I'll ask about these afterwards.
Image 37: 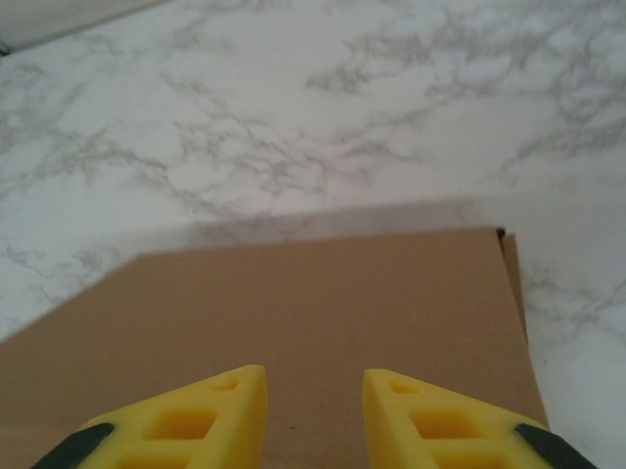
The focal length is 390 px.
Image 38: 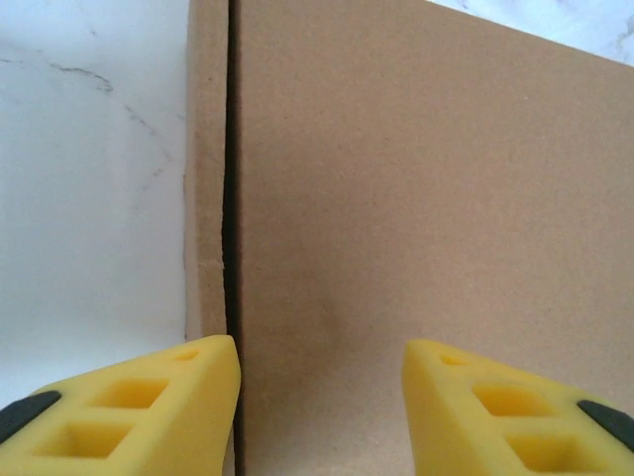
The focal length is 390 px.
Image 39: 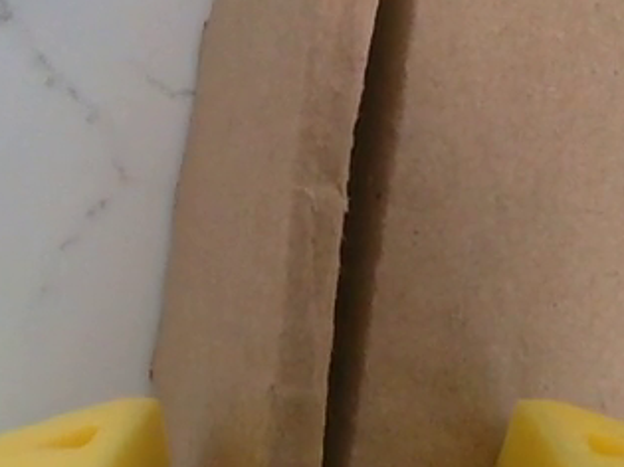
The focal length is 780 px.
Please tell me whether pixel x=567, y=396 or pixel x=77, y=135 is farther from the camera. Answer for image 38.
pixel x=77, y=135
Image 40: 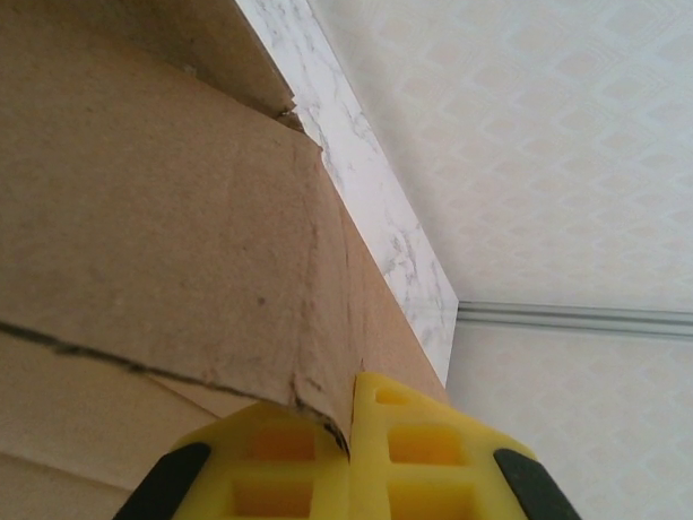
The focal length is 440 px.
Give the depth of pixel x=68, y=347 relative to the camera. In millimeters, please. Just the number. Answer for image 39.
119
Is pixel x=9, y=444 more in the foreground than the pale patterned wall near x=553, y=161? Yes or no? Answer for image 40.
yes
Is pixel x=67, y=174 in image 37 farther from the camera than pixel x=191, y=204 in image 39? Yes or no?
yes
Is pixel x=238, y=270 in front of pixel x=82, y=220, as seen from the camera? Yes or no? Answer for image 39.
yes
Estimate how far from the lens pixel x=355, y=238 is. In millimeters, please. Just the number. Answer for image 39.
94
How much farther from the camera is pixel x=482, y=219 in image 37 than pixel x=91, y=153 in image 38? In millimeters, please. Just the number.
144
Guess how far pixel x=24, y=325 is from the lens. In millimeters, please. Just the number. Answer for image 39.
116
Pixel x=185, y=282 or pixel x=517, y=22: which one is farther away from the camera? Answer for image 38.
pixel x=517, y=22
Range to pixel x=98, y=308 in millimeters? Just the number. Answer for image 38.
127
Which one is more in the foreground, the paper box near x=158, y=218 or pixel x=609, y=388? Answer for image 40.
paper box near x=158, y=218
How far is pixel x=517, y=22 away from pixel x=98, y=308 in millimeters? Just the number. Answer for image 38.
252
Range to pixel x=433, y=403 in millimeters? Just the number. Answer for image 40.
77
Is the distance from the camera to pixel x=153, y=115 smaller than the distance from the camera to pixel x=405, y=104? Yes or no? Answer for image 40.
yes
